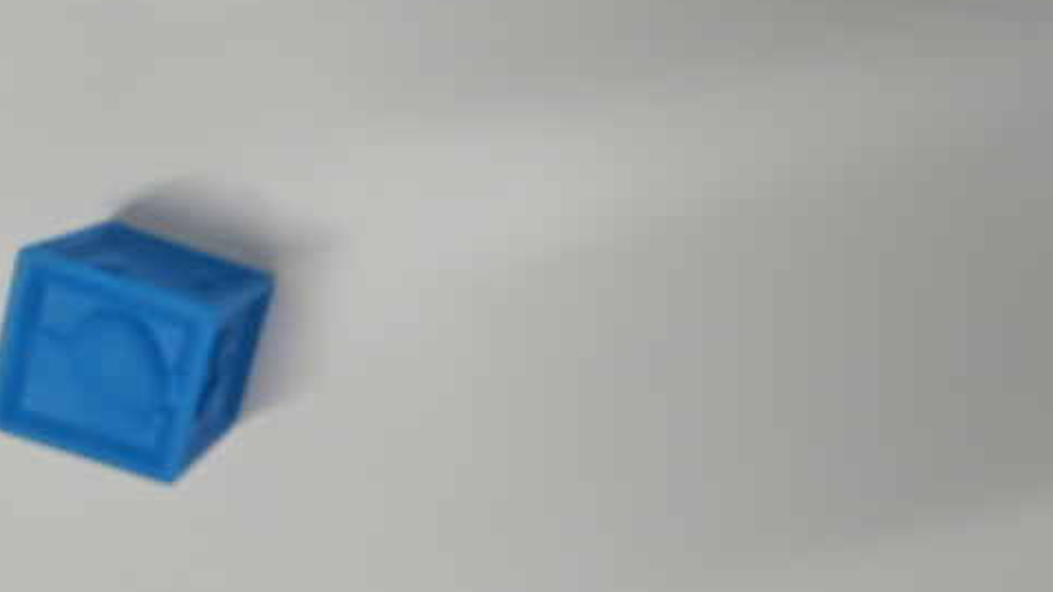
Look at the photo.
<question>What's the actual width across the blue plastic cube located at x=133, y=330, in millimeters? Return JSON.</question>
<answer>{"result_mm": 70}</answer>
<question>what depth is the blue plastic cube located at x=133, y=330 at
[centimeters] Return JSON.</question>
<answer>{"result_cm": 30.6}</answer>
